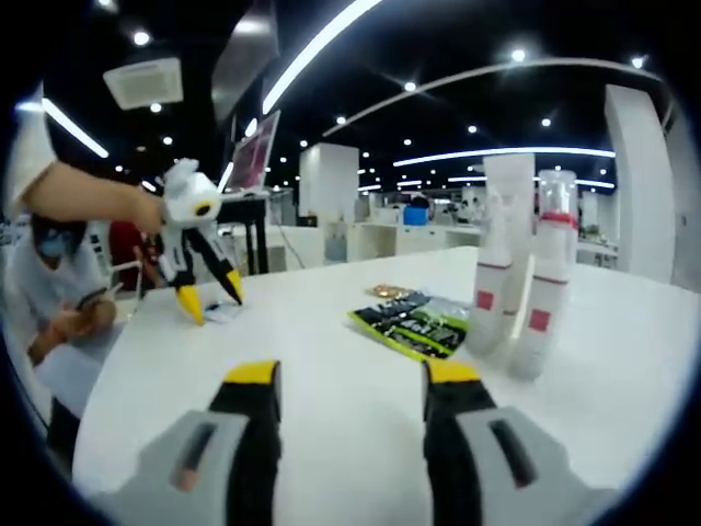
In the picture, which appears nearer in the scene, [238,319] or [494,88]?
[238,319]

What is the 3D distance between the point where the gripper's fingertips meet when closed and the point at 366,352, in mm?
80

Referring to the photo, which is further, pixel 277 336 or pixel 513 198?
pixel 277 336

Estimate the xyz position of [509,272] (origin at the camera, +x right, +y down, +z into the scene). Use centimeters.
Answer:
(13.6, 0.9, 16.5)

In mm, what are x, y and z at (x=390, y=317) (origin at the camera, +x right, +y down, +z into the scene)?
(43, 62, 248)

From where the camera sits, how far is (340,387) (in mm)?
154

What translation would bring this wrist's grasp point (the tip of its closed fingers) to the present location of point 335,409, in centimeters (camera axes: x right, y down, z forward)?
(-2.2, 4.4, 0.3)

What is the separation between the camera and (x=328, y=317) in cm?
28.0

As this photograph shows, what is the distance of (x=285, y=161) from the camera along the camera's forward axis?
5118 mm

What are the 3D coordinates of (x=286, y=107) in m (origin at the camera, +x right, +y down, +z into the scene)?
(-1.094, -2.562, 3.095)

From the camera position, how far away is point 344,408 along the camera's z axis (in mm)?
132

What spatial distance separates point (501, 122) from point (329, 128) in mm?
3247

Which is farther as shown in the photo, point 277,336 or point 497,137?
point 497,137

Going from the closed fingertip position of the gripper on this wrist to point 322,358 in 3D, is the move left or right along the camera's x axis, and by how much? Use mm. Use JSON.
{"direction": "left", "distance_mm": 38}

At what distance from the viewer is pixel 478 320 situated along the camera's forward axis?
6.90 inches

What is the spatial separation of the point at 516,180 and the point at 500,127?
14.574 ft

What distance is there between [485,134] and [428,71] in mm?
2141

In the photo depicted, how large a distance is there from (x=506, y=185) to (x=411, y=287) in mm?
257

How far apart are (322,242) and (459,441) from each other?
2109 millimetres

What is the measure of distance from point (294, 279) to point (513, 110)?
3.996 m

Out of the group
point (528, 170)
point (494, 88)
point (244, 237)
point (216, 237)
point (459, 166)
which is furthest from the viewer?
point (459, 166)

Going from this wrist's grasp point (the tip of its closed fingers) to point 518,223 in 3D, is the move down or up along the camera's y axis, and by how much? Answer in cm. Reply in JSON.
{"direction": "up", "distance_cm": 9.0}

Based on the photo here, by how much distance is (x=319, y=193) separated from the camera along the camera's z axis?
172.43 inches

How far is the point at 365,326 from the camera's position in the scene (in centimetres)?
23.3

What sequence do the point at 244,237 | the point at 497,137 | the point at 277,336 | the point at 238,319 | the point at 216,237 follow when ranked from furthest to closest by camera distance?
the point at 497,137 → the point at 244,237 → the point at 216,237 → the point at 238,319 → the point at 277,336

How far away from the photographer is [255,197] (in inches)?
19.97

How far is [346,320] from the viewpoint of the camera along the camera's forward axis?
27.1 centimetres
